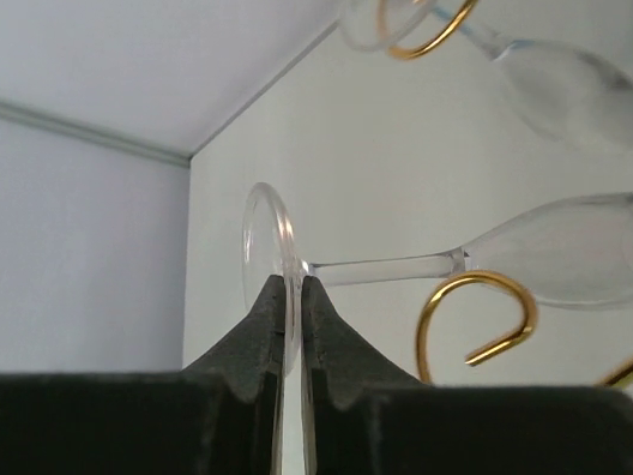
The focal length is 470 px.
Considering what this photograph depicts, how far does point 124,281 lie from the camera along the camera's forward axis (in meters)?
0.970

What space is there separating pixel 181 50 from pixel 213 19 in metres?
0.095

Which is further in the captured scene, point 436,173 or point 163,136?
point 163,136

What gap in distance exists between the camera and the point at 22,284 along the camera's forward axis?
0.847 metres

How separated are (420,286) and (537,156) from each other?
177mm

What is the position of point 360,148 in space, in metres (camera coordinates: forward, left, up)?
(0.630, -0.058, 0.120)

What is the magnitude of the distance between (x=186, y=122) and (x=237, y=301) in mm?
428

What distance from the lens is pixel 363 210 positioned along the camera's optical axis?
23.84 inches

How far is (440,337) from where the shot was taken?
0.487 meters

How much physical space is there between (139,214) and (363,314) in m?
0.657

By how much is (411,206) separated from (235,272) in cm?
39.6

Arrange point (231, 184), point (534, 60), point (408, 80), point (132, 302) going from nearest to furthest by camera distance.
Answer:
point (534, 60)
point (408, 80)
point (231, 184)
point (132, 302)

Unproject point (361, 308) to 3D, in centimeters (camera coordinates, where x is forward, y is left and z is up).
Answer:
(58.1, -5.5, -8.7)

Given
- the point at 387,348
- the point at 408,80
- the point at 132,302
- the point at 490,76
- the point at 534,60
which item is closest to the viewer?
the point at 534,60

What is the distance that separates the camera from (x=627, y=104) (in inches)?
15.23

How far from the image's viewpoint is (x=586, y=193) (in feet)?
1.307

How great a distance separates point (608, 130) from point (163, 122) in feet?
2.752

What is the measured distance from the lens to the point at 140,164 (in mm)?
1062

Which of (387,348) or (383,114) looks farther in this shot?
(383,114)

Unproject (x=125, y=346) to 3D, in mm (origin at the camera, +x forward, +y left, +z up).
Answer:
(937, 388, -220)

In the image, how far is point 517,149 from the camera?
0.456 m

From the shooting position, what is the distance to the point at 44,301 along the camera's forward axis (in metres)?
0.865

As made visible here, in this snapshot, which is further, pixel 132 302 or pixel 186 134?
pixel 186 134
